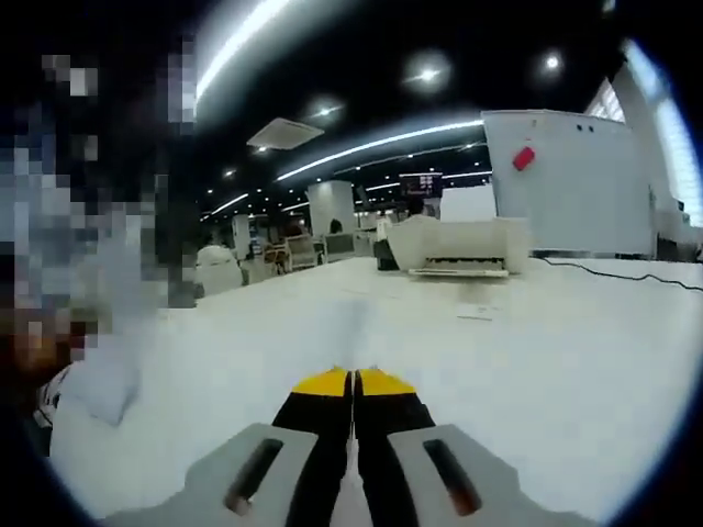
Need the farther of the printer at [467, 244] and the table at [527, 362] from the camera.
printer
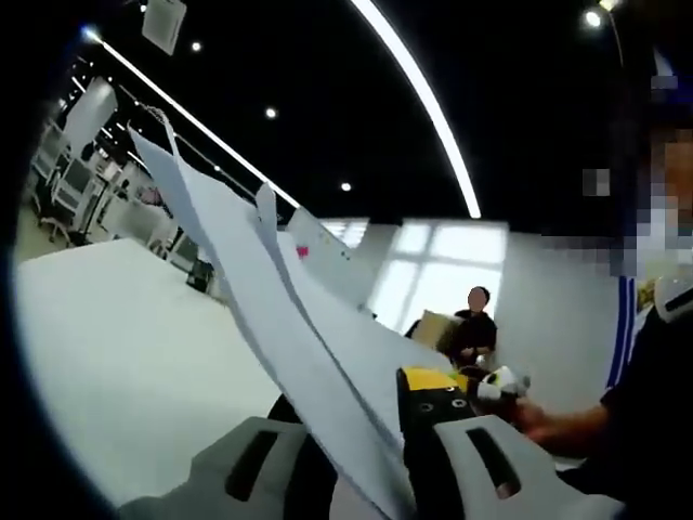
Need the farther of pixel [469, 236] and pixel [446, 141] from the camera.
pixel [469, 236]
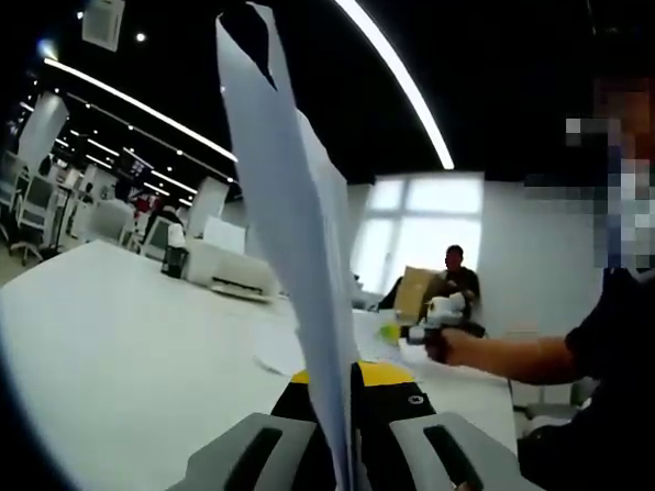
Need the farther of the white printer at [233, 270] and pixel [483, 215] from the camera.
pixel [483, 215]
